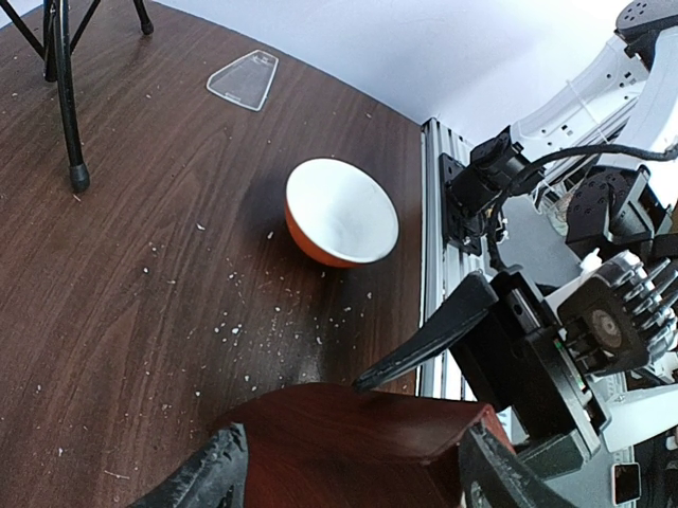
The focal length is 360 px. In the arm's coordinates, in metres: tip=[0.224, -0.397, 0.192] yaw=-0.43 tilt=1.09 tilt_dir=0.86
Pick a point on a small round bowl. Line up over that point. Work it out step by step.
Small round bowl: pixel (342, 219)
Spot straight below the gripper: (290, 453)
Error right in the picture ≈ 0.072 m
Error up in the picture ≈ 0.237 m
Picture right, in the arm's axes = (cos(yaw), sin(yaw)) = (cos(-0.43), sin(-0.43)) = (0.909, -0.417)
Picture up, in the arm's axes = (-sin(yaw), cos(yaw)) = (0.417, 0.909)
Move = error right * picture right + error up * picture up = 0.072 * (0.909, -0.417) + 0.237 * (0.417, 0.909) = (0.164, 0.185) m
Target = tip + move = (0.224, -0.397) + (0.164, 0.185) = (0.388, -0.212) m
Distance to move = sqrt(0.164^2 + 0.185^2) = 0.247 m
Lined up already (within 0.02 m)? 0.247 >= 0.02, so no
